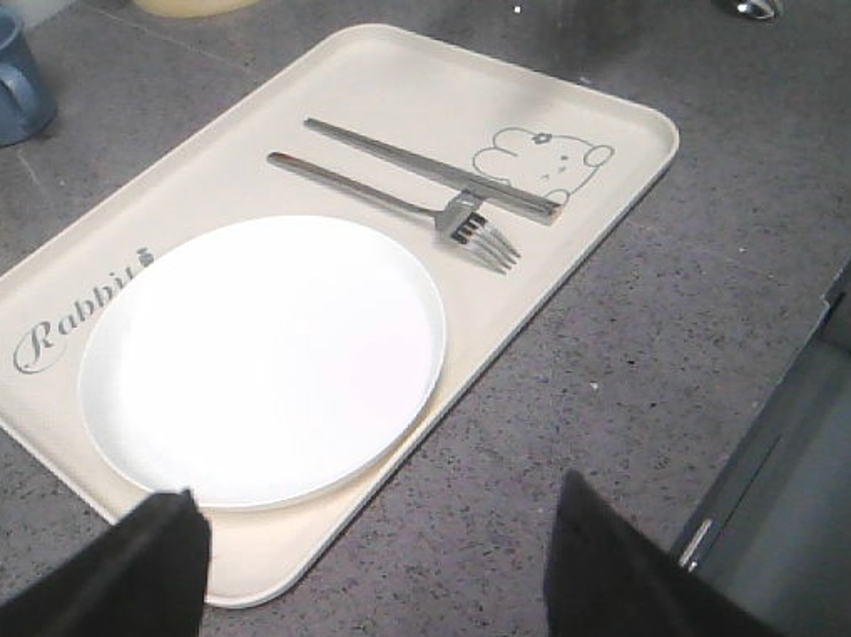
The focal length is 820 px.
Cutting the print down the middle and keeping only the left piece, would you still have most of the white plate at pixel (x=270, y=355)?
Yes.

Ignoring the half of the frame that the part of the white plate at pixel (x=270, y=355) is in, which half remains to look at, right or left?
Right.

